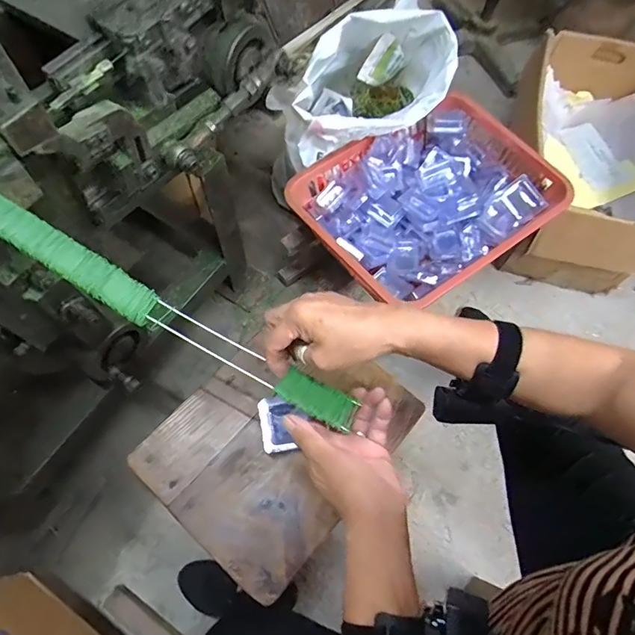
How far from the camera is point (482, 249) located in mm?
963

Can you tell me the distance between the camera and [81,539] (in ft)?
2.935

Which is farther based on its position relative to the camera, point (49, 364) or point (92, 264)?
point (49, 364)

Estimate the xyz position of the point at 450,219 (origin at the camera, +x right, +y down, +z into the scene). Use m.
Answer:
(0.289, -0.213, 0.953)

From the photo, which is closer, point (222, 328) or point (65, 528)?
point (65, 528)

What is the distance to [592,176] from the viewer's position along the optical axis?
4.539ft

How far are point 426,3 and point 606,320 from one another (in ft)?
5.507

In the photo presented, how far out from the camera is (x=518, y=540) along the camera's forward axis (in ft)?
2.016

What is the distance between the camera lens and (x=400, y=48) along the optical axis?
3.344 feet

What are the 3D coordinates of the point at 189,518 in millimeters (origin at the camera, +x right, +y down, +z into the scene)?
(-155, 243, 530)

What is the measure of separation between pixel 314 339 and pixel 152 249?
97.7 cm

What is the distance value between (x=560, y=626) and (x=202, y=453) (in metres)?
0.416

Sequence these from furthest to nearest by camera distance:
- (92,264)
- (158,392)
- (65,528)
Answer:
(158,392), (65,528), (92,264)

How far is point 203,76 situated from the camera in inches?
26.62

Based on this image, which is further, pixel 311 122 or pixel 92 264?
pixel 311 122

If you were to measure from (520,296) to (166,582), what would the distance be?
113.5 cm

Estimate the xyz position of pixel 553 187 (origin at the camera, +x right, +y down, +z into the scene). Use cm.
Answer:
(49.9, -27.6, 93.0)

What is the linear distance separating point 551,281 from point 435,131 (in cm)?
56.0

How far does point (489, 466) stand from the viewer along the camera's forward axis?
1017 mm

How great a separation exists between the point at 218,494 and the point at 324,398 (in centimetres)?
23.5

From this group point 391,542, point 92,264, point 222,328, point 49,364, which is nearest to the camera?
point 391,542

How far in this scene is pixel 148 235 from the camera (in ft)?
3.933

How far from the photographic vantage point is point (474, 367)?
374 millimetres
